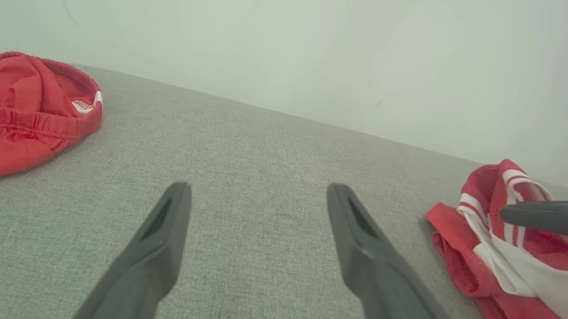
### Does the surface at x=92, y=155 appear deeper in the image than the surface at x=304, y=137?
No.

### How far from the camera would you say the jersey seen at x=554, y=308 is? [cm]
About 21.9 centimetres.

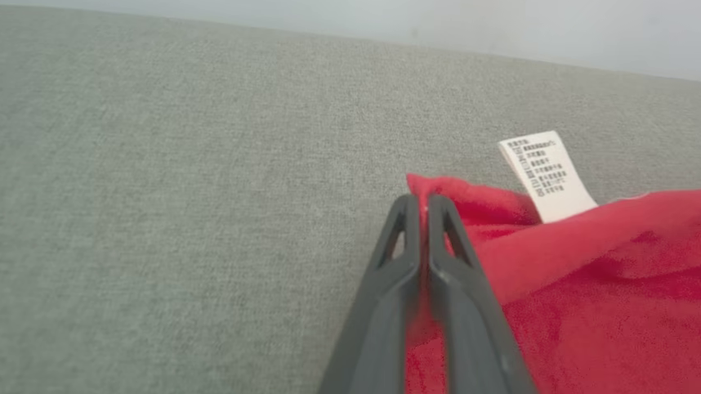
### Does the surface at x=15, y=30 appear deeper in the image than the surface at x=36, y=343?
Yes.

### How far from the camera would you say the surface at x=116, y=373 is? [cm]
About 12.6 centimetres.

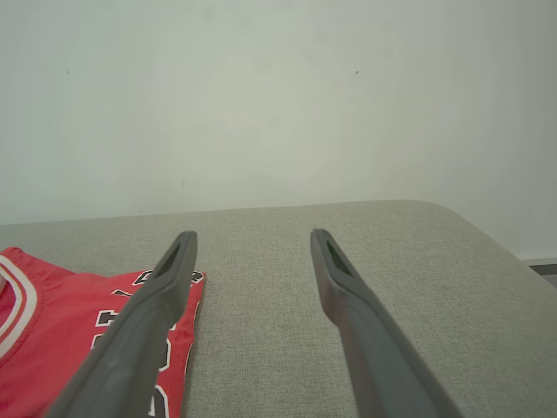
### Does the surface at x=469, y=116 appear deeper in the image than the surface at x=423, y=304?
Yes.

### How far from the camera would you say the jersey seen at x=37, y=337 is? [cm]
About 19.6 centimetres.

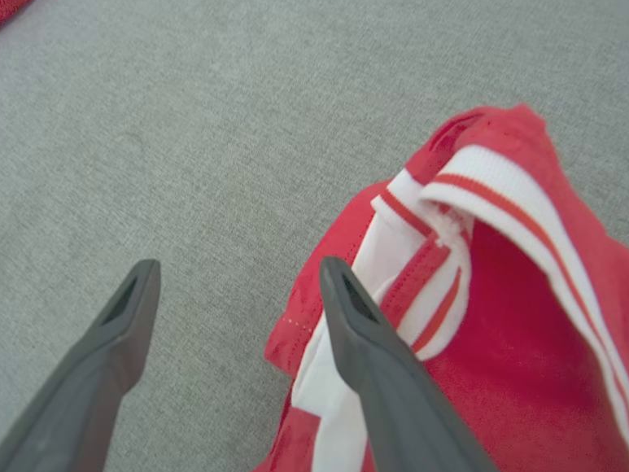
### Does the surface at x=174, y=393 appear deeper in the image than the surface at x=18, y=68?
No.

### How far from the camera would you say the surface at x=278, y=218 is? [cm]
About 18.7 centimetres.

